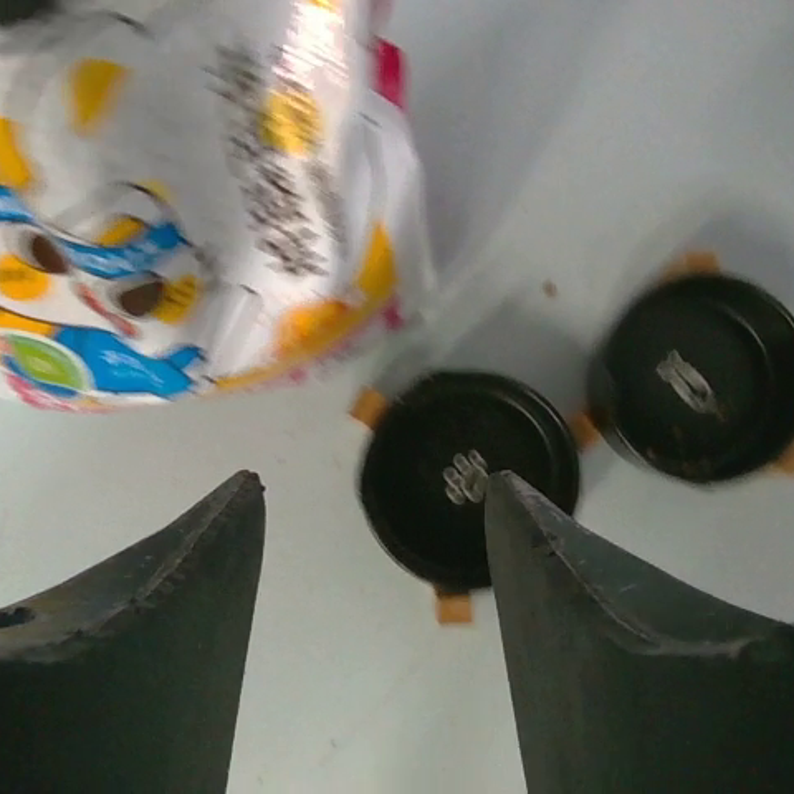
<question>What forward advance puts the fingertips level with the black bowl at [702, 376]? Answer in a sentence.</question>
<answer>The forward distance from the fingertips along the gripper's pointing direction to the black bowl at [702, 376] is 21.2 centimetres.</answer>
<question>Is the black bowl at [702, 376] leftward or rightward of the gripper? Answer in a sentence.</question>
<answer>In this image, the black bowl at [702, 376] sits on the gripper's right.</answer>
